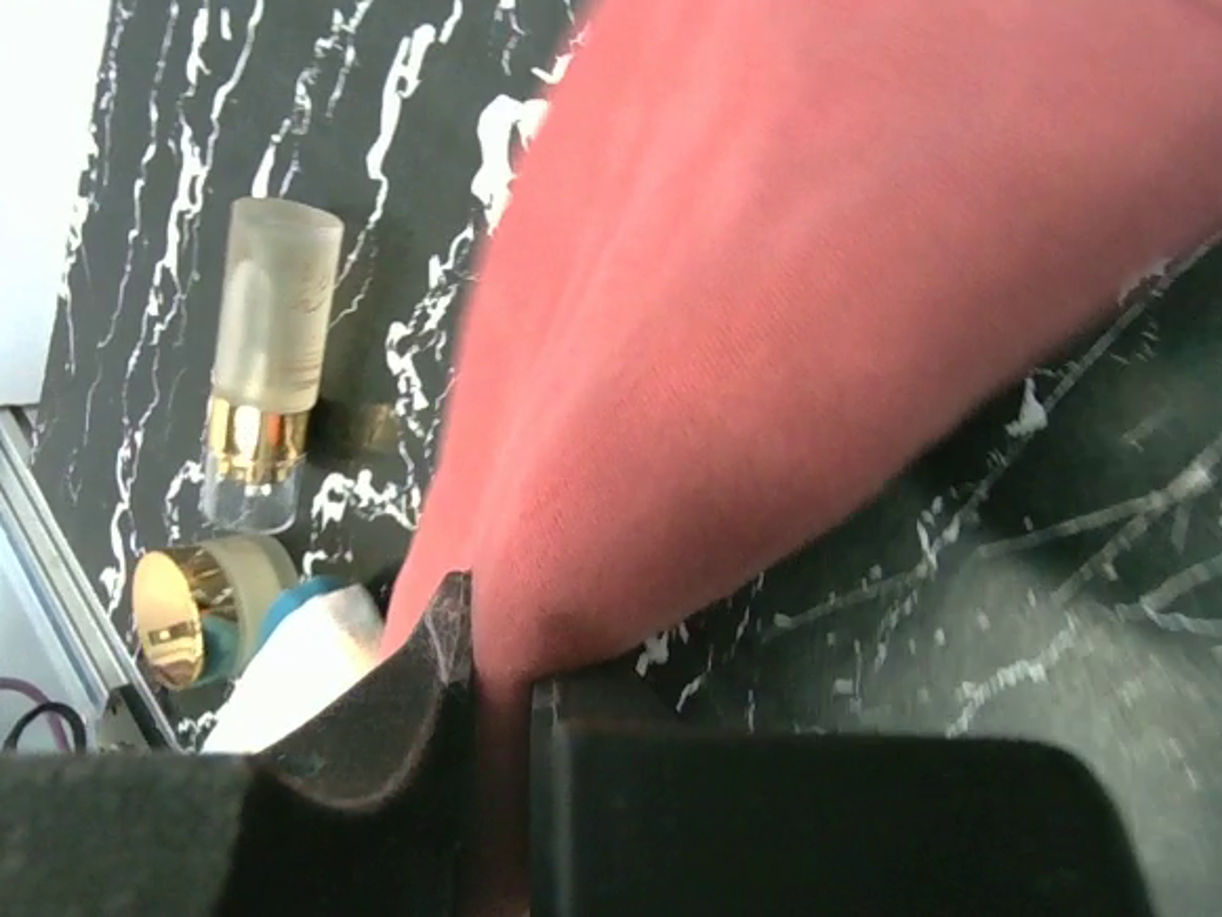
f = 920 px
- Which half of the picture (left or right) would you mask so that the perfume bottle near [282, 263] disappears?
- left
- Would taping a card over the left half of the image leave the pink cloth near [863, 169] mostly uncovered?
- yes
